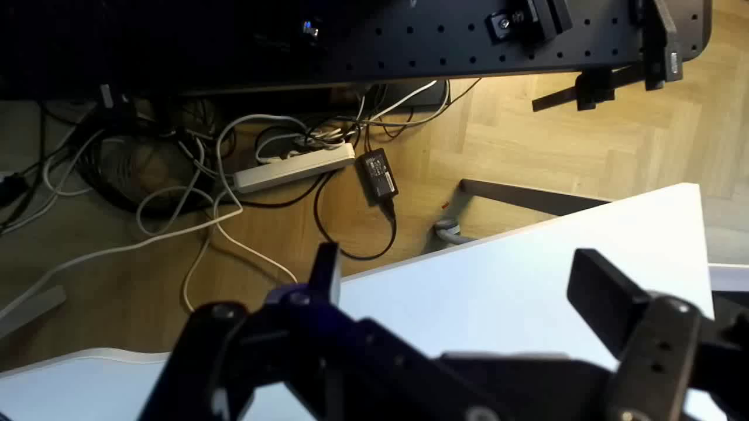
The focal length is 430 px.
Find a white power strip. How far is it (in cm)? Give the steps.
Location: (320, 161)
Edges: (233, 185), (354, 152)
Size in pixels = sqrt((354 - 233)**2 + (185 - 152)**2) = 125 px
True size ~ 31.6 cm
Depth = focal length * true size / size in pixels = 430 * 31.6 / 125 = 108.7 cm
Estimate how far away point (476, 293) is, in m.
0.503
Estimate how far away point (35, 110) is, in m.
1.067
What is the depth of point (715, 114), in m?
1.345
